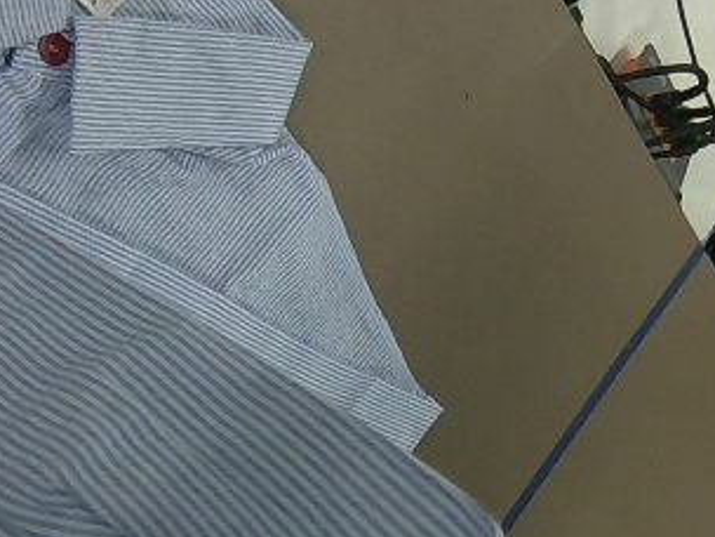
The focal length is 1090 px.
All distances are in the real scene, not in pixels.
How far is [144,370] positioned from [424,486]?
9.7cm

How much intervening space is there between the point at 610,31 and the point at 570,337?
0.791 feet

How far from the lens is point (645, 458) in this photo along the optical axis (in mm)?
713

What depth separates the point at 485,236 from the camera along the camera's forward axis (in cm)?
58.6

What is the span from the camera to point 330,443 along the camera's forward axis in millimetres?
264

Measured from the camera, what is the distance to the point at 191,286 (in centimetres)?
47.8

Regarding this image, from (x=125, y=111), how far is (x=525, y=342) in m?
0.28

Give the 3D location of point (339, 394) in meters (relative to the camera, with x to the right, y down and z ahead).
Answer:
(-0.009, 0.063, 0.542)

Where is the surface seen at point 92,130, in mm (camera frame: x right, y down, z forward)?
(-101, -52, 428)

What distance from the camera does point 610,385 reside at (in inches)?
26.60

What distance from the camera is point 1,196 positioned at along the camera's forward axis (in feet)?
1.39

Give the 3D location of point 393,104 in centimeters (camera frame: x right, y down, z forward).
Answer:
(1.8, -7.8, 53.3)

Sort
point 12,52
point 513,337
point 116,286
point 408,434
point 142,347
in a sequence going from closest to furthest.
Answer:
point 142,347, point 116,286, point 12,52, point 408,434, point 513,337

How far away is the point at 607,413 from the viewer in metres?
0.68

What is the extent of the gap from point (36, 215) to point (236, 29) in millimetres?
115

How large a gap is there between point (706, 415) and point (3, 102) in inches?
20.59

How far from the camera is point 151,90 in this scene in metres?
0.45

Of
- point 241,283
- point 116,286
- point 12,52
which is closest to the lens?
point 116,286

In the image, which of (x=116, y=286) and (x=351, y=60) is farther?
(x=351, y=60)

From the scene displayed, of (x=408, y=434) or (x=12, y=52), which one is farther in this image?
(x=408, y=434)

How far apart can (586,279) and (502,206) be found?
0.287 ft

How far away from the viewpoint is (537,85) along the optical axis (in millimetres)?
587

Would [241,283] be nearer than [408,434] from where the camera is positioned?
Yes
